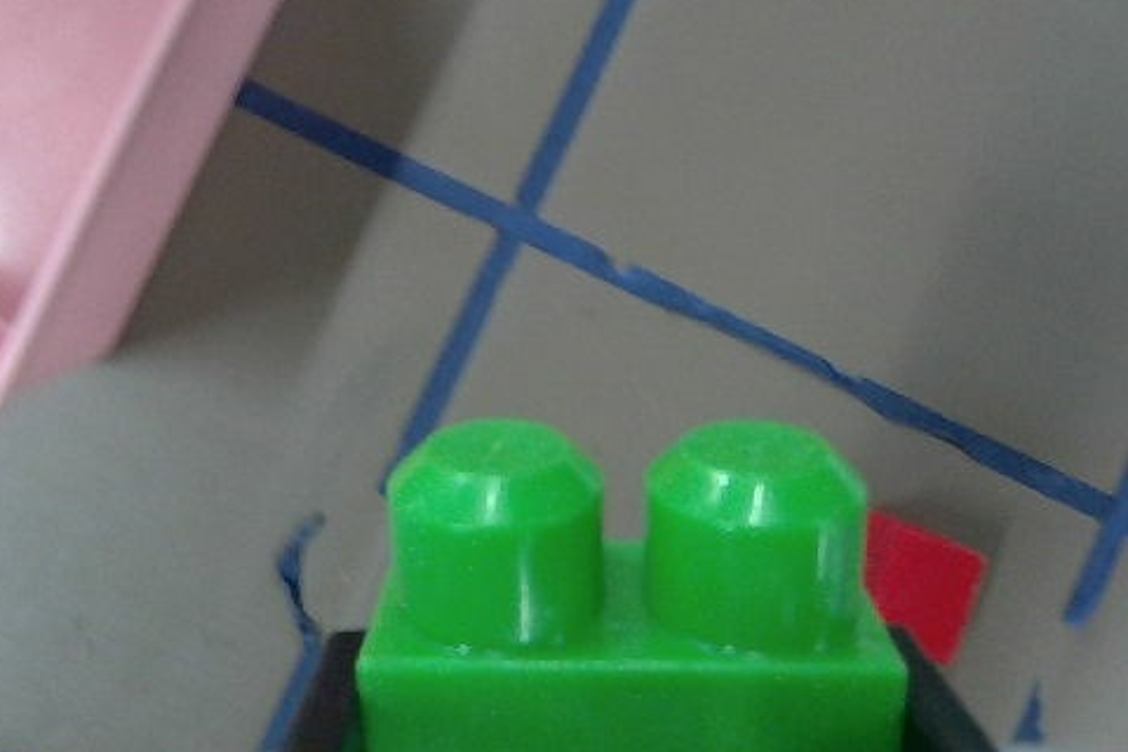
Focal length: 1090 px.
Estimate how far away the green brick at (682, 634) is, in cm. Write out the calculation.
True span: about 6.6 cm
Edge pixels: (370, 634), (884, 634)
Apparent span = 884 - 370 = 514 px
Distance from the camera = focal length * true span / apparent span = 1090 * 6.6 / 514 = 14.0 cm
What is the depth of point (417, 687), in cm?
13.2
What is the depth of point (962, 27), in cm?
38.7
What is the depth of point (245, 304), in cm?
37.1
